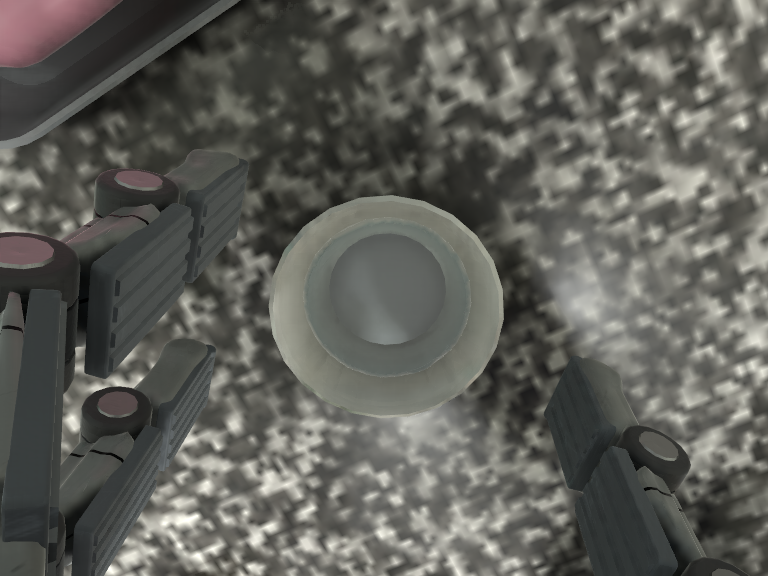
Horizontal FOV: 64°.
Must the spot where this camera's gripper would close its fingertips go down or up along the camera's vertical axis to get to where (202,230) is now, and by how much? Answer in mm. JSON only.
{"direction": "up", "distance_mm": 31}

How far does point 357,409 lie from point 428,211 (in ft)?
0.209

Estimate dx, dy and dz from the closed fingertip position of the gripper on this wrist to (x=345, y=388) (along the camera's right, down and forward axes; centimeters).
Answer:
(-1.4, 1.1, 3.7)

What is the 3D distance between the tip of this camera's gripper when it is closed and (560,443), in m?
0.047

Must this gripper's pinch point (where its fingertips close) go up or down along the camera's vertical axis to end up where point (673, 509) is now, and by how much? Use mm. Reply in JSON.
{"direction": "down", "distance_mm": 23}

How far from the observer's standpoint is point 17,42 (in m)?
0.155

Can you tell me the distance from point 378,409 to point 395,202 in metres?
0.063

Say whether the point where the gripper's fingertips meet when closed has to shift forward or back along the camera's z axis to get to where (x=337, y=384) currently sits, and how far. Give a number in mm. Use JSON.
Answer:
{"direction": "forward", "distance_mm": 37}

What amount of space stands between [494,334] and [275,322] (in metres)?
0.064

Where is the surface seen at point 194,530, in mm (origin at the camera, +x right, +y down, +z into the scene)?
(-73, 93, 237)

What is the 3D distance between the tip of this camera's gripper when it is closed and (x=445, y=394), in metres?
0.038

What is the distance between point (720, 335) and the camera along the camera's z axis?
209mm

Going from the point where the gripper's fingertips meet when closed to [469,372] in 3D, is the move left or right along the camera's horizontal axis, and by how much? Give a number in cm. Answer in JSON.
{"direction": "right", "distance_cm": 2.4}

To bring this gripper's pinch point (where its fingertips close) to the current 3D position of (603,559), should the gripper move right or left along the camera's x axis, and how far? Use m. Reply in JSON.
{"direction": "right", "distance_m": 0.042}

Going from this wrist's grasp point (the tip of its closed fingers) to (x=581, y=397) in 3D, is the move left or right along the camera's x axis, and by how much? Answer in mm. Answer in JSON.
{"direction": "right", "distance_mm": 46}

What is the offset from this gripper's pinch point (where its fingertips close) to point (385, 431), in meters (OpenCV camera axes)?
(-0.001, 0.032, 0.070)

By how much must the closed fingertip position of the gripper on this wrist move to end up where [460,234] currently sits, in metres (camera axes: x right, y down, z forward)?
(0.019, -0.035, 0.018)

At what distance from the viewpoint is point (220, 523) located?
236 mm

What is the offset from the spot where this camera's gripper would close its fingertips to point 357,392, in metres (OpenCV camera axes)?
(-0.010, 0.012, 0.038)

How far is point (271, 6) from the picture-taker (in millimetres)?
183
